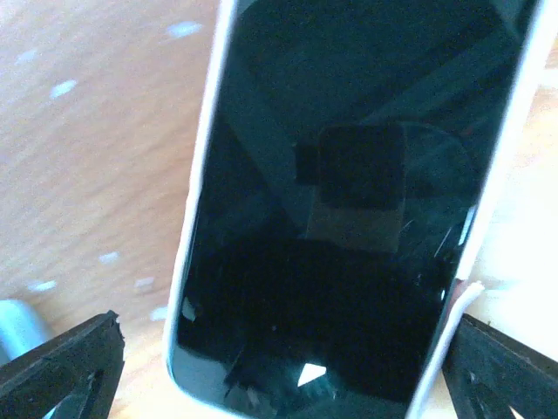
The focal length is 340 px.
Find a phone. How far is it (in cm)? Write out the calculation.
Location: (361, 121)
Endpoints: (191, 175), (487, 225)
Span in pixels = √((487 − 191)² + (225 − 175)²) = 300 px
Physical span ≈ 8.0 cm
Depth = focal length × physical span ÷ span in pixels = 340 × 8.0 ÷ 300 = 9.1 cm
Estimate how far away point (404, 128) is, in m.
0.083
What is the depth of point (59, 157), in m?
0.119
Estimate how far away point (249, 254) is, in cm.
9.7
